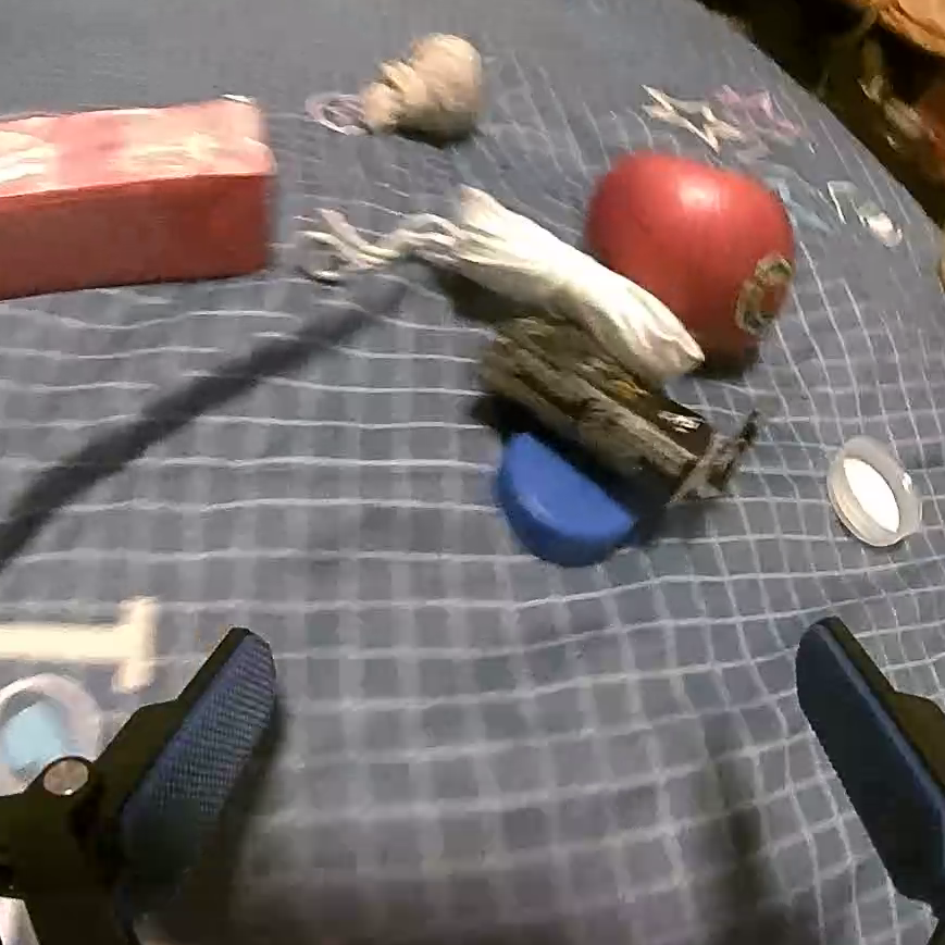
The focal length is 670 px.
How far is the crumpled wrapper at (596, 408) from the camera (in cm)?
17.7
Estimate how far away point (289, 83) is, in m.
0.270
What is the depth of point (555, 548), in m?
0.160
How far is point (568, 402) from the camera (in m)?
0.167
